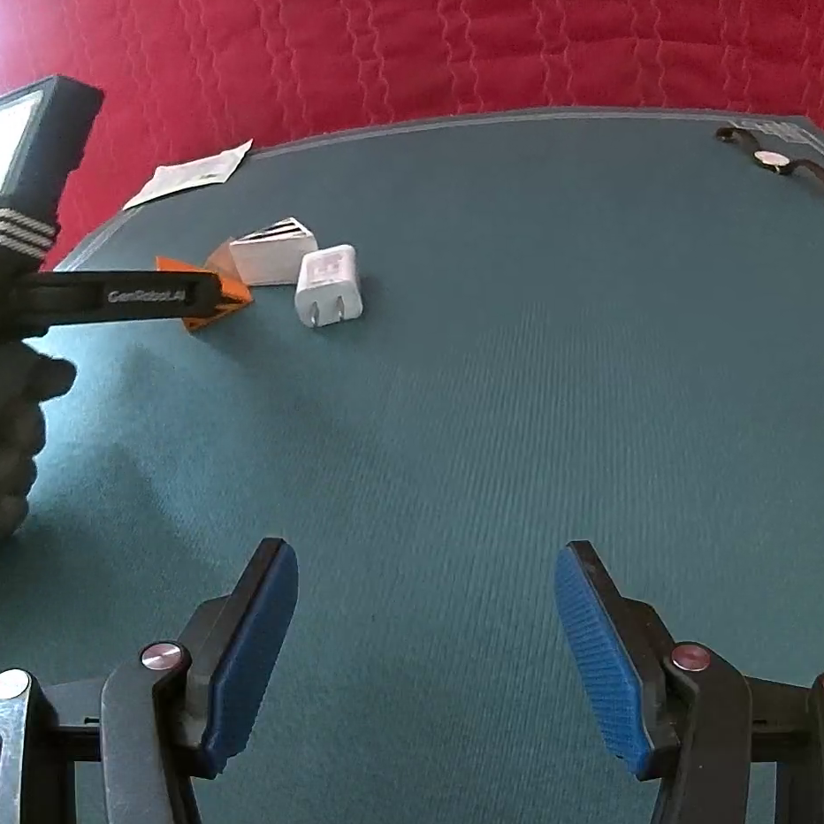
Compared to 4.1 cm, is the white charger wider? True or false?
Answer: False.
